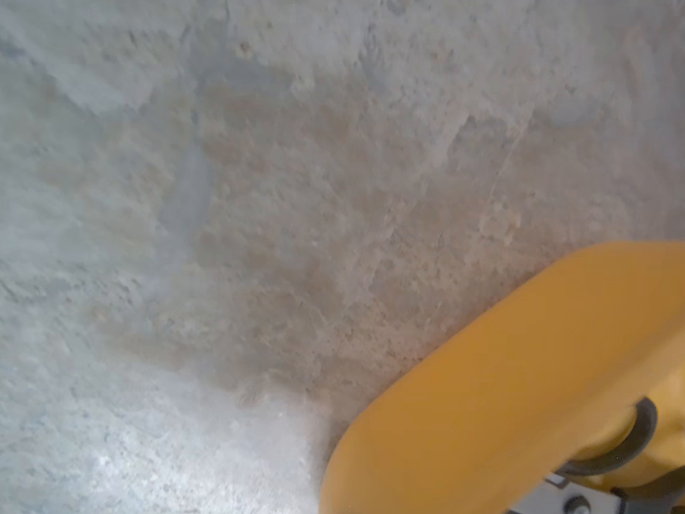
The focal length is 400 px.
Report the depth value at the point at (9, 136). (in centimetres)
9.5
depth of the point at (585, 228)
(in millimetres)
128
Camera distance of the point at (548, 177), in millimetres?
123
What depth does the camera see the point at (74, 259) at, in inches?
3.9
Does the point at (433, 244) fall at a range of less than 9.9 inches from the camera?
yep
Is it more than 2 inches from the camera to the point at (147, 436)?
yep
